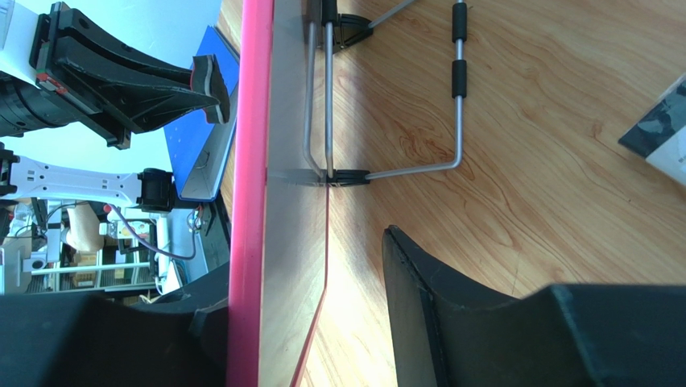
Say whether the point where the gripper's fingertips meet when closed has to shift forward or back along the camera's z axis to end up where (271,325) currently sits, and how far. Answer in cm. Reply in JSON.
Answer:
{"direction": "back", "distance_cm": 6.9}

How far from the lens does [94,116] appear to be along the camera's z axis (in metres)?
0.29

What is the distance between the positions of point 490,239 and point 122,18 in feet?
2.91

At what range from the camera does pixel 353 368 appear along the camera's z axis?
342mm

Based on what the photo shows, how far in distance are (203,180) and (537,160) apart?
70.0 centimetres

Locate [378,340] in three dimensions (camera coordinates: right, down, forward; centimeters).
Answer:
(3.7, 13.7, 31.6)

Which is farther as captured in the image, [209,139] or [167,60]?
[167,60]

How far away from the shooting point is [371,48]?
34.5cm

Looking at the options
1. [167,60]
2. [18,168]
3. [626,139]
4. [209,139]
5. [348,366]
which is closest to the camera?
[626,139]

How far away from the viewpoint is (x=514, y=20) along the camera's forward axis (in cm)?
22.8

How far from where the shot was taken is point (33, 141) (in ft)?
2.72

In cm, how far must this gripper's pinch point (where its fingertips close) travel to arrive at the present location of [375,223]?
18.3

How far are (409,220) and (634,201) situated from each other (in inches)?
5.97

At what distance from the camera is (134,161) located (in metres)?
0.95

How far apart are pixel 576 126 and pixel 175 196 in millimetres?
738

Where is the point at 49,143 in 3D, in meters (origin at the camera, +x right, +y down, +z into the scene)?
(-0.709, -0.117, 0.841)

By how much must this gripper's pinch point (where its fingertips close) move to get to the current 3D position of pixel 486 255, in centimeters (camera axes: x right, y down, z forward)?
(10.2, 2.7, 8.6)

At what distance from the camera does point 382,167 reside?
323 millimetres

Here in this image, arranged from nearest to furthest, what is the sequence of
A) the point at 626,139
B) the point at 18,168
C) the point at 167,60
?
the point at 626,139 < the point at 18,168 < the point at 167,60

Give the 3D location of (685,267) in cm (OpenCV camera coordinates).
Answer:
(15.9, 3.5, 15.8)

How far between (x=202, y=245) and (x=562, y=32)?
757 millimetres

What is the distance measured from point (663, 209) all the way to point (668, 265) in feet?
0.09

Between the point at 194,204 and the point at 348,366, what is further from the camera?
the point at 194,204

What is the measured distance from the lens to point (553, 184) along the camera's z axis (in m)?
0.20

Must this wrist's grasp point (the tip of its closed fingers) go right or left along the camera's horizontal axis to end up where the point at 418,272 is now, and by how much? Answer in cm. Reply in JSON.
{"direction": "right", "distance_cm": 2.2}

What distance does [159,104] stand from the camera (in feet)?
1.03
